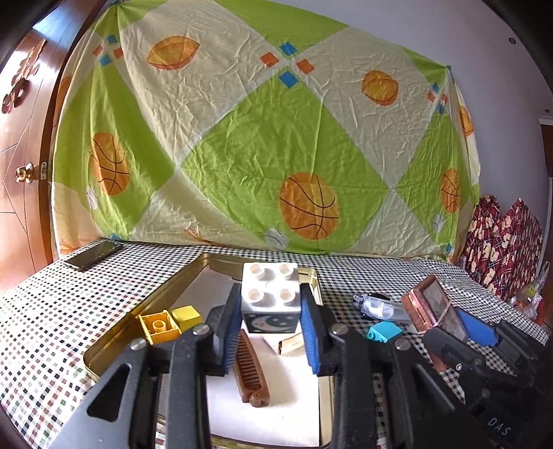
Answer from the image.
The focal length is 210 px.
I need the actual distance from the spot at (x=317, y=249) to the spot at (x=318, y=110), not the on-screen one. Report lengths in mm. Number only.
347
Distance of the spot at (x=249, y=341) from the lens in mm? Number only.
203
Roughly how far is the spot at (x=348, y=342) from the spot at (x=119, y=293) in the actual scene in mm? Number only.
335
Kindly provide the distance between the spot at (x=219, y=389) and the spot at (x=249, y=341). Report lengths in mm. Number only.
64
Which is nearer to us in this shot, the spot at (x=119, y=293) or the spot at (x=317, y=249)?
spot at (x=119, y=293)
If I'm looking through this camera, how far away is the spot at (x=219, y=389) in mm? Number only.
149
